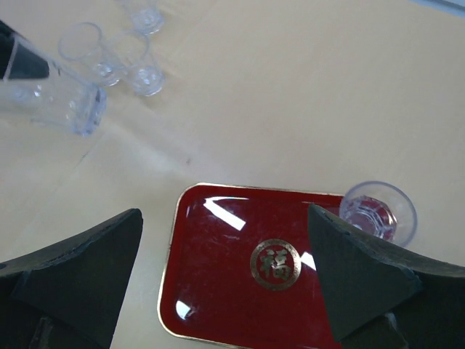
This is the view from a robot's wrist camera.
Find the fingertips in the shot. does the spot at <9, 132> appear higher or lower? higher
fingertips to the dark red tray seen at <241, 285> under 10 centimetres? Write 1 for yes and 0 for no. 0
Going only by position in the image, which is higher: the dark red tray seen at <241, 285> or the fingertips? the fingertips
